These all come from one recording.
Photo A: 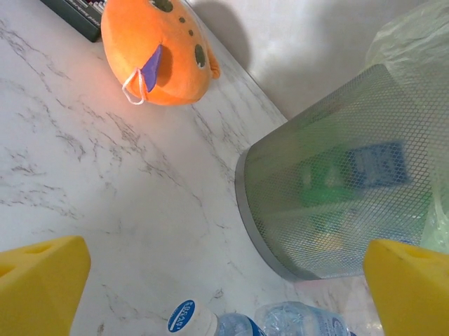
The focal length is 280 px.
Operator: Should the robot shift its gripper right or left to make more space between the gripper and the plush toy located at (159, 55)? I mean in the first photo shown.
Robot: right
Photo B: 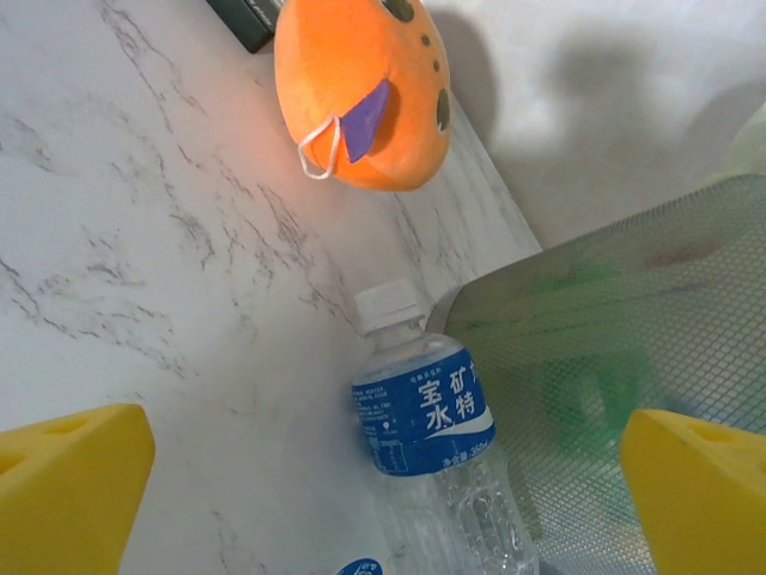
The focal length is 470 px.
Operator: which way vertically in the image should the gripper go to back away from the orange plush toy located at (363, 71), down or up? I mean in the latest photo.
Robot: down
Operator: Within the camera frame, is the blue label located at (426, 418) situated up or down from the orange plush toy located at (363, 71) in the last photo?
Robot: down
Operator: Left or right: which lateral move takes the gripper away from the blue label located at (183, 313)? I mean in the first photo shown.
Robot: right
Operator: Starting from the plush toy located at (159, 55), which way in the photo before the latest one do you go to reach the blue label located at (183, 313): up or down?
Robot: down
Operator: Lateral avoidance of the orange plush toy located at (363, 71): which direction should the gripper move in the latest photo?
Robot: right
